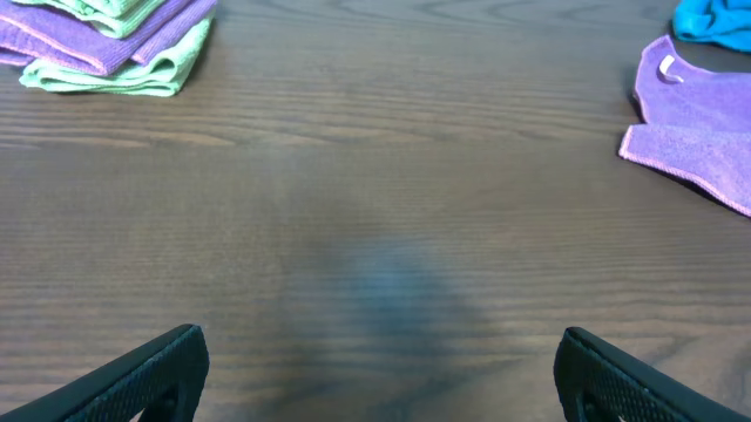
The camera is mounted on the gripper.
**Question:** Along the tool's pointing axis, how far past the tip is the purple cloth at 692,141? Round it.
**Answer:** Roughly 27 centimeters

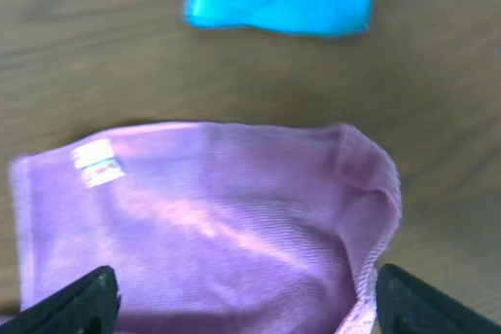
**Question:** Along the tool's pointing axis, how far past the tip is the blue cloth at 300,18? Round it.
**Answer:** Roughly 20 centimeters

